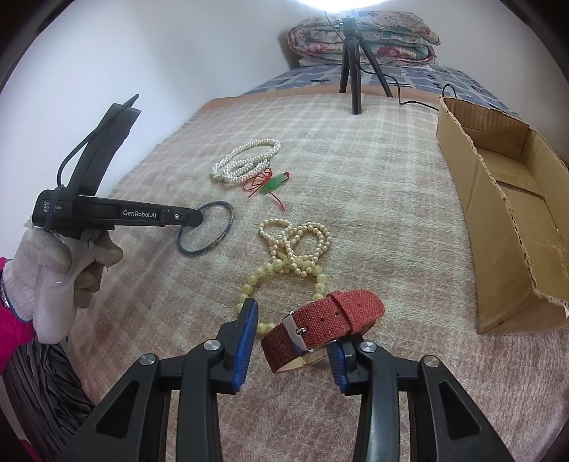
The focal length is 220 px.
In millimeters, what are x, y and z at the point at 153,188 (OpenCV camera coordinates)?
(-225, -99, 312)

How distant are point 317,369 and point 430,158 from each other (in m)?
0.243

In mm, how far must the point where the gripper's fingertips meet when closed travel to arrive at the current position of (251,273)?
50

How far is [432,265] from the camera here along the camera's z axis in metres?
0.132

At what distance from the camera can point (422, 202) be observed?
165 mm

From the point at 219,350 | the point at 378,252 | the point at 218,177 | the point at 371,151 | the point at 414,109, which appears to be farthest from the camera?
the point at 414,109

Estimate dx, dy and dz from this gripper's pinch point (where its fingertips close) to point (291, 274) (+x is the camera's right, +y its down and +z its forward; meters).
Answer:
(0.003, -0.017, 0.030)

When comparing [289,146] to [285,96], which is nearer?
[289,146]

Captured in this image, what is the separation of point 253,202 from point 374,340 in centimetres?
16.8

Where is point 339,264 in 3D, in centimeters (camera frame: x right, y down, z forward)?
(3.8, 1.2, 15.4)

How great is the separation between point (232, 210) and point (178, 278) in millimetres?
88

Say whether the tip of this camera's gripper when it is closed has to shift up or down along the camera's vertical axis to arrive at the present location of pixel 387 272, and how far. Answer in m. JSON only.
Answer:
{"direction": "up", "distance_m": 0.019}

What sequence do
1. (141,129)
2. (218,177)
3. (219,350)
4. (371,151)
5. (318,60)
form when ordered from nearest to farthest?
(219,350), (371,151), (218,177), (141,129), (318,60)

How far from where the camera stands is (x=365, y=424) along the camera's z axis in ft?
0.136

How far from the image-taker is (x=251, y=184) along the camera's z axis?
9.36 inches

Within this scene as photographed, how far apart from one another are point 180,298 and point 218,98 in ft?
2.164

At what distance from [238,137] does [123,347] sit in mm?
348

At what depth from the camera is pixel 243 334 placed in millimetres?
85

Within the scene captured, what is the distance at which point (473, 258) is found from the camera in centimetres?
11.9

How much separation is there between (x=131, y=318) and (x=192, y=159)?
0.903 feet

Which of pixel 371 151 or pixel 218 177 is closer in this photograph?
pixel 371 151

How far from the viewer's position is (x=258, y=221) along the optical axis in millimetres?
199

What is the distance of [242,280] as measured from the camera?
166 mm

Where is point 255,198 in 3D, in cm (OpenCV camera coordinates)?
(-3.2, -5.0, 22.0)

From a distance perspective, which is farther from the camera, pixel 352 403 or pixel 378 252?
pixel 378 252

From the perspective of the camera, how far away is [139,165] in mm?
417

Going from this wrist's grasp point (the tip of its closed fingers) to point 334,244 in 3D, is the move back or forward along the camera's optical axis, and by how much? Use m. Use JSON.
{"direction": "forward", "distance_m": 0.036}
